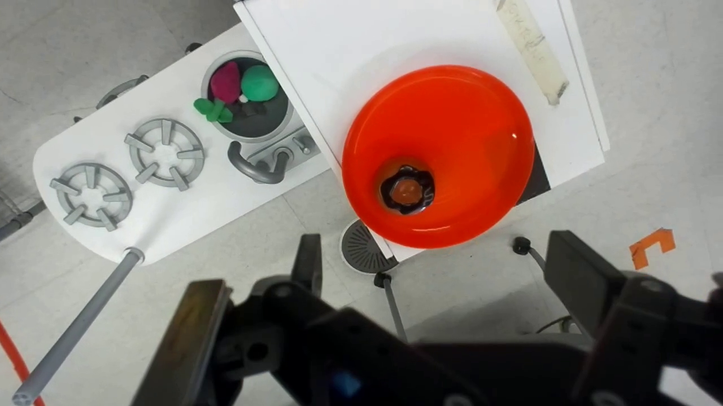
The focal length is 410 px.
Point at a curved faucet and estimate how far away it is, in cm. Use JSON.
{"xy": [257, 170], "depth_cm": 64.1}
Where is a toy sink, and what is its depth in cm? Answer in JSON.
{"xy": [277, 120], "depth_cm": 78.2}
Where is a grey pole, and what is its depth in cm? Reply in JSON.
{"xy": [85, 321], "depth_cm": 65.7}
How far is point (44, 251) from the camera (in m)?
1.326
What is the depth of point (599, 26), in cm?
114.4
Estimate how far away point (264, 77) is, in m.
0.745
